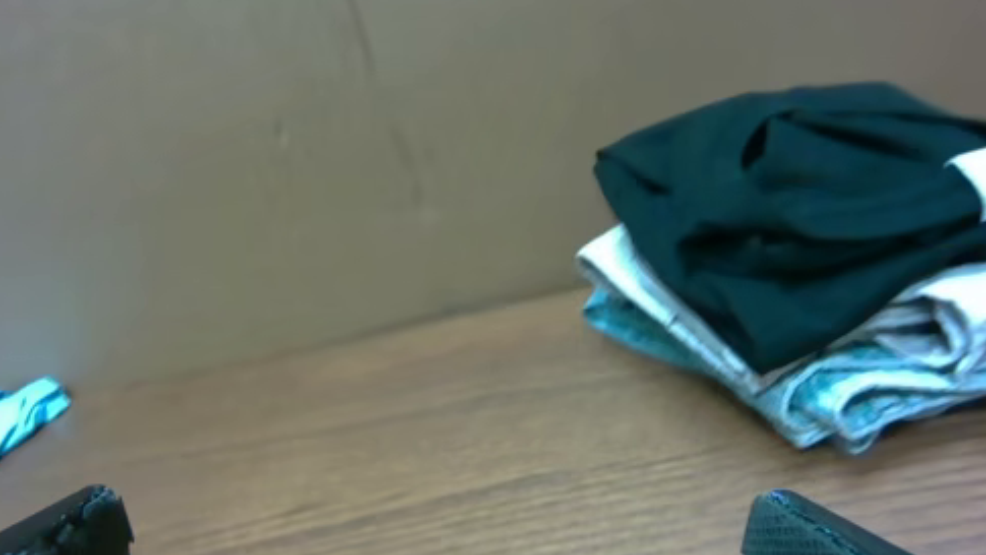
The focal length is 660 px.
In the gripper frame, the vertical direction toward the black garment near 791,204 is down.
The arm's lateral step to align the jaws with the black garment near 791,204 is 18 centimeters to the right.
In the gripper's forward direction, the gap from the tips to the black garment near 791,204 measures 25 centimeters.
